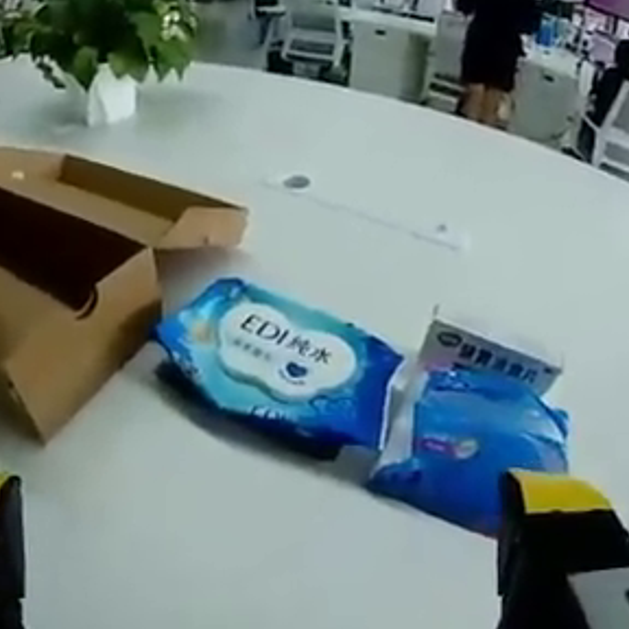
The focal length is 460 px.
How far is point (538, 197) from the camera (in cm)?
67.2
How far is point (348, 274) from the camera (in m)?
0.48
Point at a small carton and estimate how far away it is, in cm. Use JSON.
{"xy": [70, 228], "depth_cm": 39.6}
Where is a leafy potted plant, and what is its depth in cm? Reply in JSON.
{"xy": [99, 36], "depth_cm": 68.8}
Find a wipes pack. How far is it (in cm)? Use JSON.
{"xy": [274, 363], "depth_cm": 33.4}
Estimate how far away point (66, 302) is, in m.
0.42
